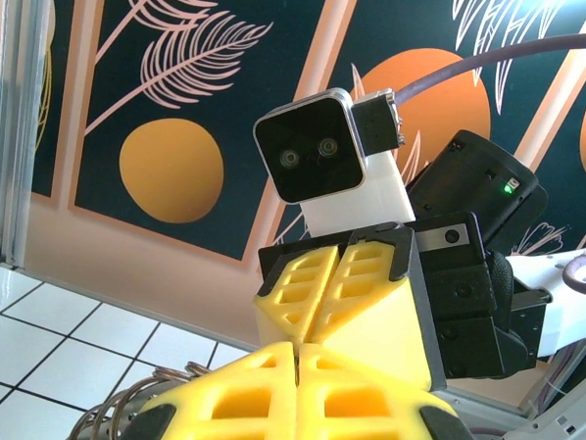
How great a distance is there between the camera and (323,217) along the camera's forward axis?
0.187 metres

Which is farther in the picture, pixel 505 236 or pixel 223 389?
pixel 505 236

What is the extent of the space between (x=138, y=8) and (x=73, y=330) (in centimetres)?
48.1

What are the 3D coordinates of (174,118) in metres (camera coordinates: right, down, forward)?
(-0.188, -0.162, 0.613)

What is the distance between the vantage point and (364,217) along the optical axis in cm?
18.4

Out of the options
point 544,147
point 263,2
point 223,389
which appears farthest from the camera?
point 544,147

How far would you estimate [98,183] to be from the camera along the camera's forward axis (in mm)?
655

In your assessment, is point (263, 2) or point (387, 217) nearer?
point (387, 217)

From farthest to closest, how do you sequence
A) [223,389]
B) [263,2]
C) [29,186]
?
[29,186] → [263,2] → [223,389]

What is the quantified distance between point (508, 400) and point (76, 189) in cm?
88.3

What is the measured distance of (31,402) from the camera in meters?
0.435

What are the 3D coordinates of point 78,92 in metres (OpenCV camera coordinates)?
(-0.340, -0.202, 0.607)

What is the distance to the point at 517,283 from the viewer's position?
274 mm

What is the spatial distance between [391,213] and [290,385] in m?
0.125

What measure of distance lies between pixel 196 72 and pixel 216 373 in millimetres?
589

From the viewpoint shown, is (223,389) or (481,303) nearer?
(223,389)

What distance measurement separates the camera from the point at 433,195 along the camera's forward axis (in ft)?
0.760

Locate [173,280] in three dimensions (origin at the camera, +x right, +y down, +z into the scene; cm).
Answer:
(-21.7, 11.1, 70.4)

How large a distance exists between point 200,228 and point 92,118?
24.9cm

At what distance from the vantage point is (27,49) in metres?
0.571

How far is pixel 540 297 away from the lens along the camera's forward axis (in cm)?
25.9

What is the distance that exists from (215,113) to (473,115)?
0.396m

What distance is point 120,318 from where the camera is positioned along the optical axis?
607 millimetres
